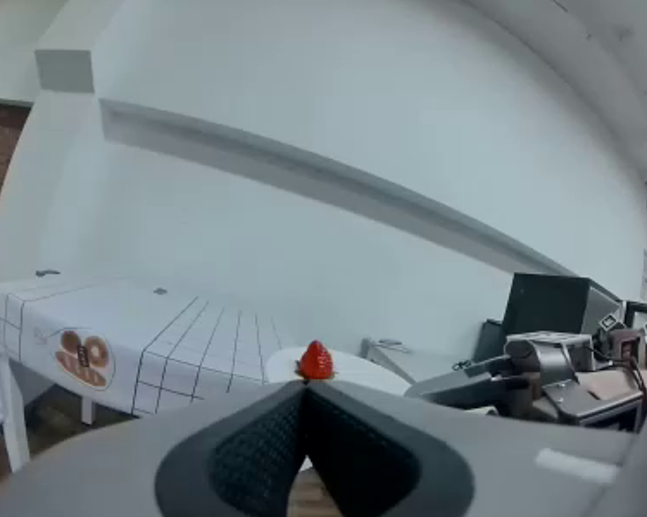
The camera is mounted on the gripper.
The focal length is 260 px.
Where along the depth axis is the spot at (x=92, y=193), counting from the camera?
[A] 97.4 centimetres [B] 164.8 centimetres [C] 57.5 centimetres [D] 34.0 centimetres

A

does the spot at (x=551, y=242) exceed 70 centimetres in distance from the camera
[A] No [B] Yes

B

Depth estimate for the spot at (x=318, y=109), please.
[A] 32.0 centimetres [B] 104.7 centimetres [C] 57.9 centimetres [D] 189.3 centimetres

B

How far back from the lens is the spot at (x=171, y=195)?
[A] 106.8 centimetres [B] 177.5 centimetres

A

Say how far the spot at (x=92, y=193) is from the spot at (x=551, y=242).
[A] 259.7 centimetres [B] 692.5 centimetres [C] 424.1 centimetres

A

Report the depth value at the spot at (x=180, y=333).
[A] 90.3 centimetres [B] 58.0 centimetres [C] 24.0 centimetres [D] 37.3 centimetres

B

